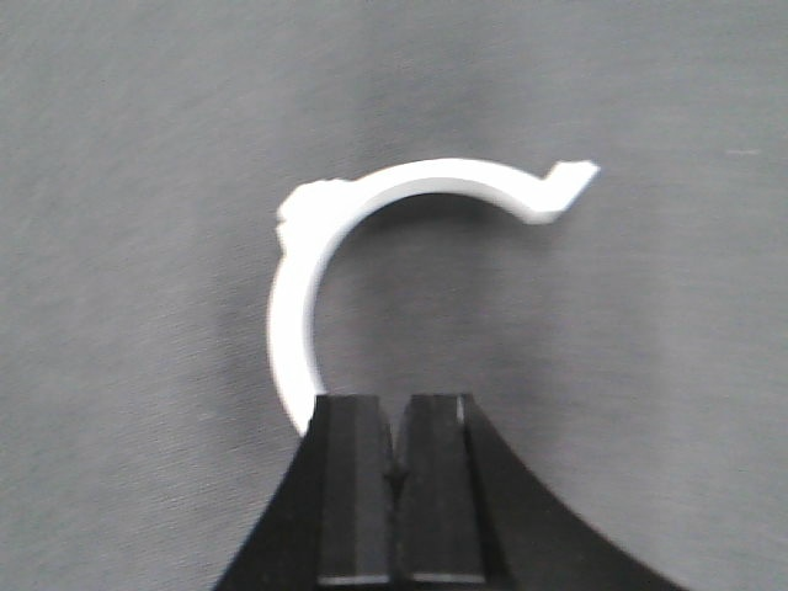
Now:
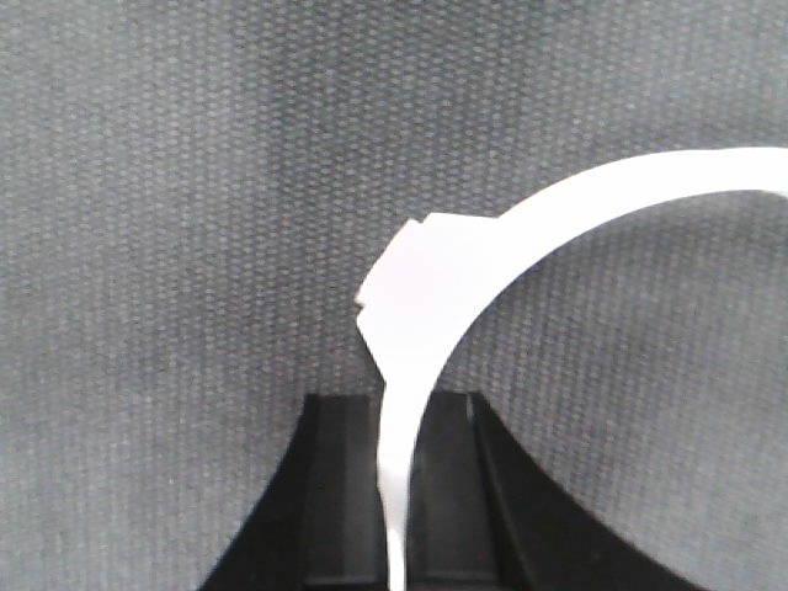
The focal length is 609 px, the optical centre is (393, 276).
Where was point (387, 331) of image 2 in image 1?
[303, 233]
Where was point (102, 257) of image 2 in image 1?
[162, 221]
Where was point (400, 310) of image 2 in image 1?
[310, 222]
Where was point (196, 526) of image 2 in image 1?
[200, 376]
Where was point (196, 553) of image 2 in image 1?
[199, 394]
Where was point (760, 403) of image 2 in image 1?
[505, 276]
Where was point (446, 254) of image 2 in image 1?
[330, 191]
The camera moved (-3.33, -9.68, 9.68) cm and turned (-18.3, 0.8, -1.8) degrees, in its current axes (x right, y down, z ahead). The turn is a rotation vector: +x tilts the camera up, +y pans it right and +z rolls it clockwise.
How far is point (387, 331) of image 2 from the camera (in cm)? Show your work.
Match in image 1: (303, 233)
Lens distortion: small
Corrected for the turn = (303, 233) rotated by (18.3, -0.8, 1.8) degrees = (291, 22)
Shift in y = 22 - 331 = -309 px
Pixels from centre = 22 - 276 = -254 px
Depth = (focal length * move down - pixels from centre * move ahead) / shift = (609 * (-9.68) - (-254) * 9.68) / (-309) = (-5895.12 - (-2458.72)) / (-309) = -3436.4 / (-309) = 11.1 cm
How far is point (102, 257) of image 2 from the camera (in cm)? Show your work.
Match in image 1: (162, 221)
Lens distortion: small
Corrected for the turn = (162, 221) rotated by (18.3, -0.8, 1.8) degrees = (137, 2)
Shift in y = 2 - 257 = -255 px
Pixels from centre = 2 - 276 = -274 px
Depth = (focal length * move down - pixels from centre * move ahead) / shift = (609 * (-9.68) - (-274) * 9.68) / (-255) = (-5895.12 - (-2652.32)) / (-255) = -3242.8 / (-255) = 12.7 cm
